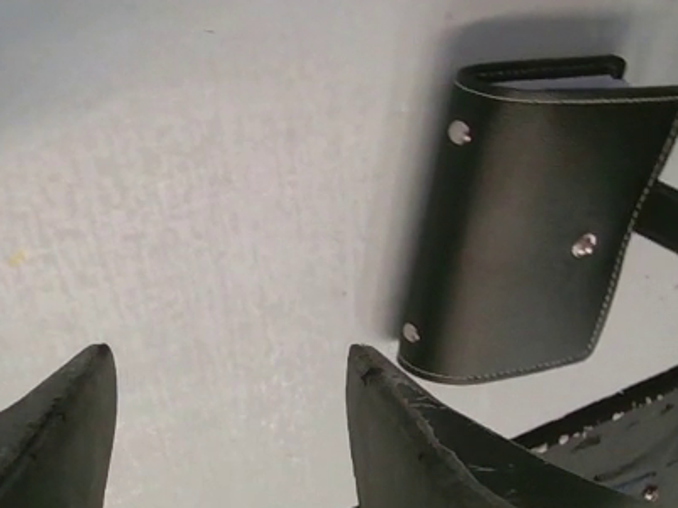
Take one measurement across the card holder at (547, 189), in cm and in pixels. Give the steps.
True span ≈ 10.8 cm
Opposite edges: (549, 368), (613, 57)
Span in the image = √((613 - 549)² + (368 - 57)²) = 318 px
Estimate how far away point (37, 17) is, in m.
0.165
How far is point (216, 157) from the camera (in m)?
0.201
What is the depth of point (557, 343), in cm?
25.8
